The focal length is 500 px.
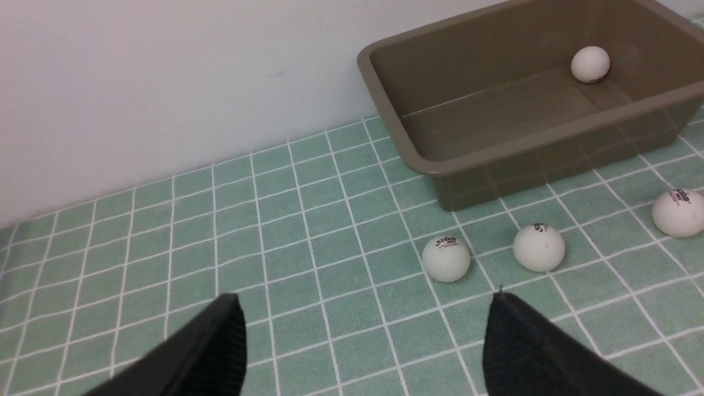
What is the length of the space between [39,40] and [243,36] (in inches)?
7.51

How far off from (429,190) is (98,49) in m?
0.359

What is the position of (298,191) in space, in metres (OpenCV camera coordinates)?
(-0.061, -0.015, 0.548)

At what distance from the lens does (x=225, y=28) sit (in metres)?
0.508

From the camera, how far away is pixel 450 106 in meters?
0.594

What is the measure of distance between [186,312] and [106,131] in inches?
9.33

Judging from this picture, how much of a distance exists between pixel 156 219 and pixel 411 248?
0.293 metres

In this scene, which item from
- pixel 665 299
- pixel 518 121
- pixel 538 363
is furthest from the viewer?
pixel 518 121

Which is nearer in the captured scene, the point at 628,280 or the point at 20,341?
the point at 628,280

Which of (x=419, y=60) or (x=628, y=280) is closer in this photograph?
(x=628, y=280)

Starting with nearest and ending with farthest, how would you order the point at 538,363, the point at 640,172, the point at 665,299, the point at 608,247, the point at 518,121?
the point at 538,363, the point at 665,299, the point at 608,247, the point at 640,172, the point at 518,121

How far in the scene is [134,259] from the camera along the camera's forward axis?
52.4 cm

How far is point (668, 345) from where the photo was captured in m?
0.362

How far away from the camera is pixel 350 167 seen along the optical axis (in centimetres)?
55.9

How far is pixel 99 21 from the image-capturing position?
47.5 centimetres

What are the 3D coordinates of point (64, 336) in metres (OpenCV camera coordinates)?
(-0.274, 0.125, 0.471)

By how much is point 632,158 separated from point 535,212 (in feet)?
0.386

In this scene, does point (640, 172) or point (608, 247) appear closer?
point (608, 247)

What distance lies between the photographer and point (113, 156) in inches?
22.92

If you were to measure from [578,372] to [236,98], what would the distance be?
0.535 m

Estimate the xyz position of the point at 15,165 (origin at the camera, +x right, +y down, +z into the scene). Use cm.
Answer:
(-38.1, -4.4, 56.1)

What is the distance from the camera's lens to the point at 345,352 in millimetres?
406

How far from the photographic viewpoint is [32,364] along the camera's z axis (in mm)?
455
